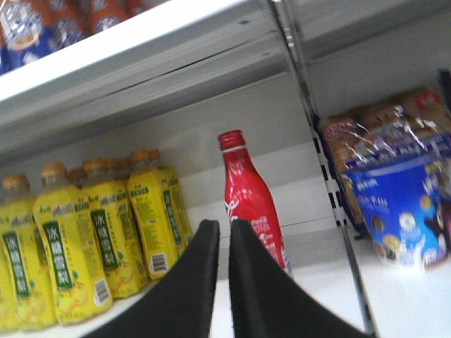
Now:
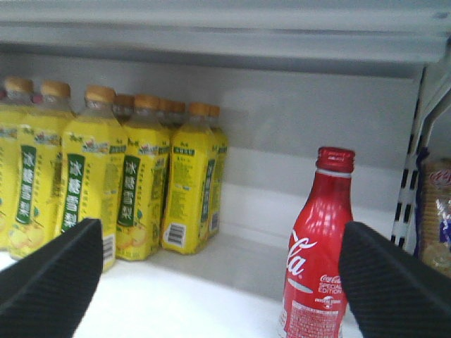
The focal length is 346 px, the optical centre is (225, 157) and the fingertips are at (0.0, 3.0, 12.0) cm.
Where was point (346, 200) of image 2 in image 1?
[248, 163]
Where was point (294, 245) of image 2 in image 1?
[228, 210]
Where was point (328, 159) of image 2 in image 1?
[225, 141]
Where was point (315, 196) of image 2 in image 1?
[227, 170]
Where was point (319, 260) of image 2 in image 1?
[245, 211]
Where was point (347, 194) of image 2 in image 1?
[247, 159]
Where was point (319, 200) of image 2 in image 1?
[230, 171]
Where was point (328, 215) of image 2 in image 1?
[238, 178]
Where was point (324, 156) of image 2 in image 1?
[222, 140]
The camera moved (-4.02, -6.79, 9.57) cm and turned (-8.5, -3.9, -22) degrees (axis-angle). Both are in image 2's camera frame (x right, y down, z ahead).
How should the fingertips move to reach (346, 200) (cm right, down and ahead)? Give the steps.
Same point in image 1: (248, 163)
Lens distortion: small
With the camera's turn undone = (248, 163) rotated by (8.5, 3.9, 22) degrees = (277, 125)
Disparity in y = 125 - 200 = -75 px
Pixels from centre = 125 - 157 = -32 px
Depth = (focal length * move down - pixels from centre * move ahead) / disparity = (346 * (-6.79) - (-32) * 9.57) / (-75) = (-2349.34 - (-306.24)) / (-75) = -2043.1 / (-75) = 27.2 cm
Right of the camera = (x - centre x) * depth / focal length = (346 - 225) * 27.2 / 346 = 9.5 cm
Down from the camera = (y - centre y) * depth / focal length = (200 - 157) * 27.2 / 346 = 3.4 cm
Offset = (right, down, depth) - fingertips = (9.5, 3.4, 27.2) - (0.0, 3.0, 12.0) = (9.5, 0.4, 15.2) cm
Between the fingers? no
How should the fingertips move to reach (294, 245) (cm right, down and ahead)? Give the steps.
Same point in image 1: (228, 210)
Lens distortion: small
With the camera's turn undone = (228, 210) rotated by (8.5, 3.9, 22) degrees = (241, 161)
Disparity in y = 161 - 245 = -84 px
Pixels from centre = 161 - 157 = 4 px
Depth = (focal length * move down - pixels from centre * move ahead) / disparity = (346 * (-6.79) - 4 * 9.57) / (-84) = (-2349.34 - 38.28) / (-84) = -2387.62 / (-84) = 28.4 cm
Right of the camera = (x - centre x) * depth / focal length = (294 - 225) * 28.4 / 346 = 5.7 cm
Down from the camera = (y - centre y) * depth / focal length = (245 - 157) * 28.4 / 346 = 7.2 cm
Offset = (right, down, depth) - fingertips = (5.7, 7.2, 28.4) - (0.0, 3.0, 12.0) = (5.7, 4.2, 16.4) cm
Between the fingers? no
